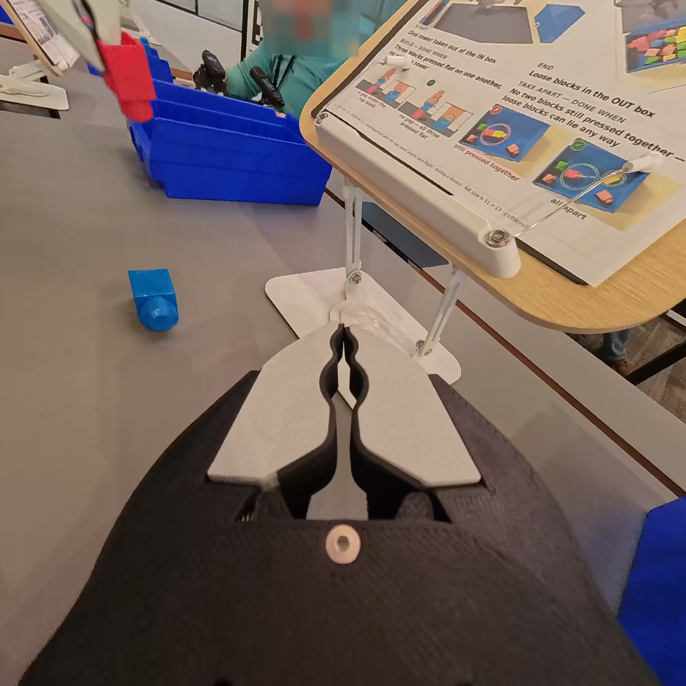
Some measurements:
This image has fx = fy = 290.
Measured in 3D, the distance from the white stand at (297,293) to the blue block at (154,297) is 0.153 meters.
Measured in 3D, the distance from pixel (631,349) to the blue bins at (230,163) is 3.344 meters.
Measured in 3D, the distance from pixel (622,450) to the grey table at (93,371) is 0.544 meters.
Measured in 3D, the distance from pixel (576,190) to pixel (651,90) is 0.072 meters.
